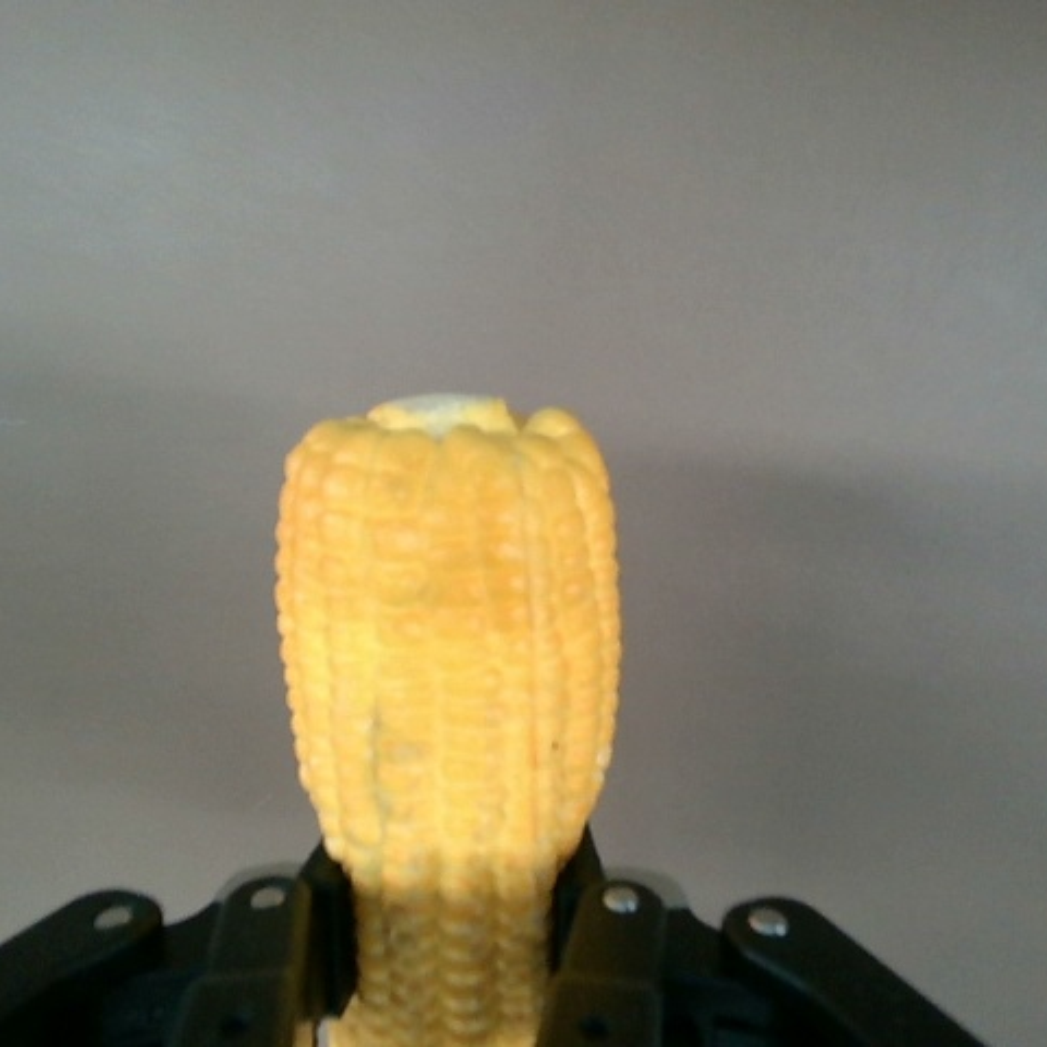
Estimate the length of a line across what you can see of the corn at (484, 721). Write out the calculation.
True size: about 4.5 cm
Endpoints: (293, 721), (614, 721)
Size in the image = 614 - 293 = 321 px
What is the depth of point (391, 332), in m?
0.29
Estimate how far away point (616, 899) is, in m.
0.12
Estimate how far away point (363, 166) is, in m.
0.28
